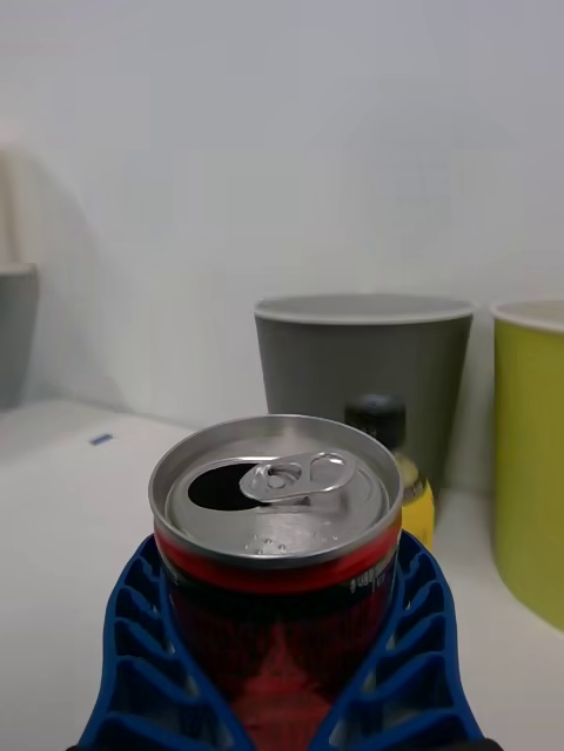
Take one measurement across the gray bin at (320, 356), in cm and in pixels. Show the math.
Real span ≈ 17.1 cm
Edges: (262, 363), (456, 398)
Span in pixels = √((456 − 262)² + (398 − 363)²) = 197 px
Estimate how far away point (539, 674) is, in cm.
30.3
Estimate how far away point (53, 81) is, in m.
0.68
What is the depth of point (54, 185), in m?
0.74
